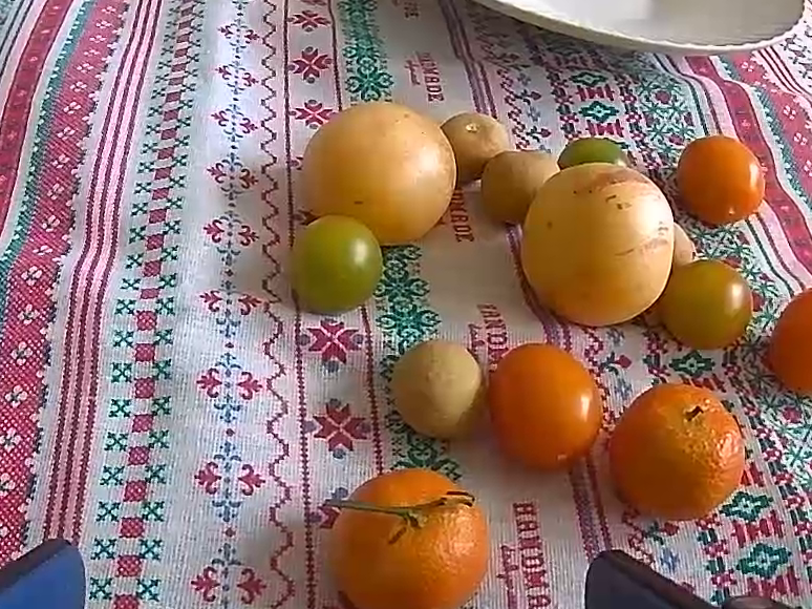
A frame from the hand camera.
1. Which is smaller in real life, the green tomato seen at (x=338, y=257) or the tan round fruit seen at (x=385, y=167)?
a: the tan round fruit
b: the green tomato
b
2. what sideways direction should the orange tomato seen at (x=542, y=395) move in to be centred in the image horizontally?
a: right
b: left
b
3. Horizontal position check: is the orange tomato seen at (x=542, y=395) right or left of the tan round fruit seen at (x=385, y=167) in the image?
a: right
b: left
a
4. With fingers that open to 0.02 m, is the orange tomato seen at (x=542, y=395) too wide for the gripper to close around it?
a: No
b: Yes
b
